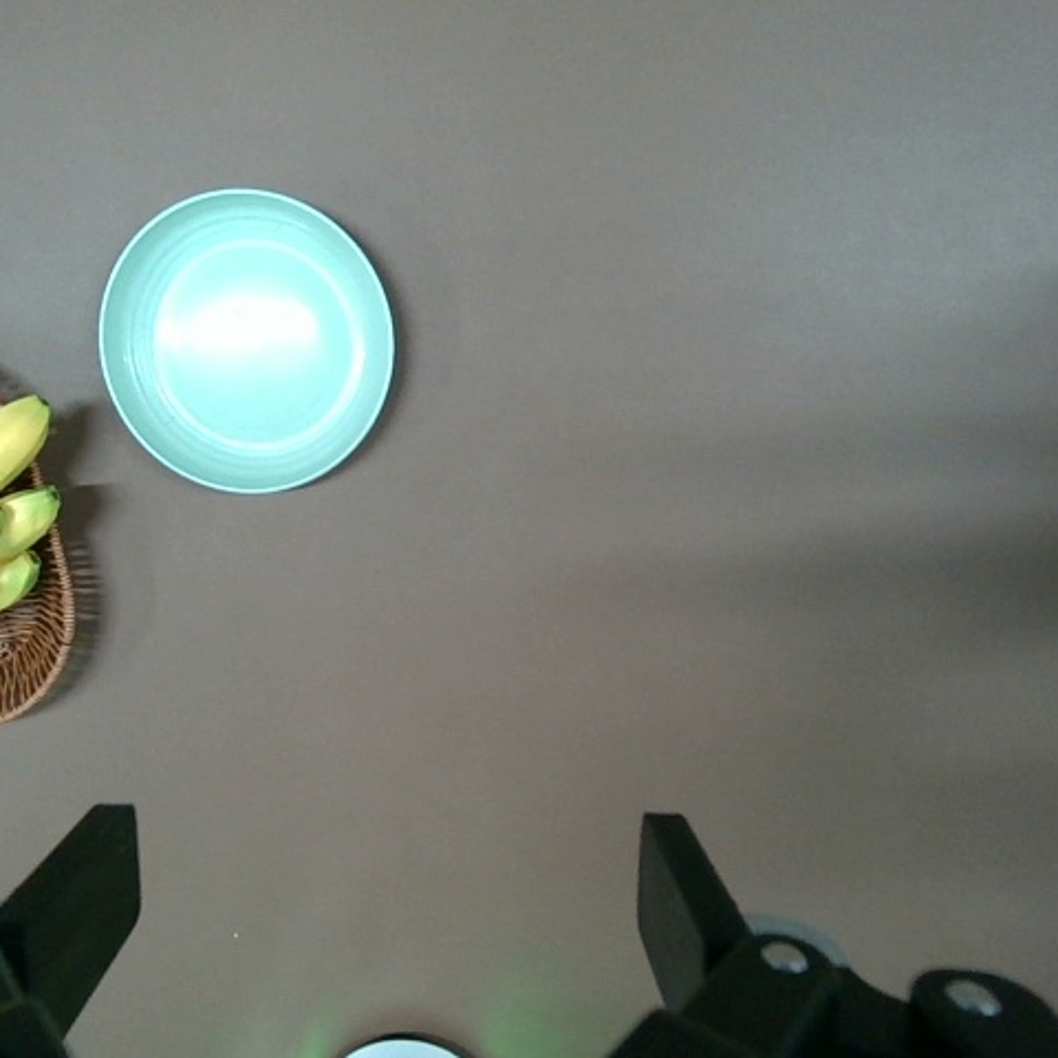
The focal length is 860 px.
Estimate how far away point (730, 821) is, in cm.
65.1
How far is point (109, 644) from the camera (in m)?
0.64
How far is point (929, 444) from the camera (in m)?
0.59
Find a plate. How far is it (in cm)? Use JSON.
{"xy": [243, 318], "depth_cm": 58.0}
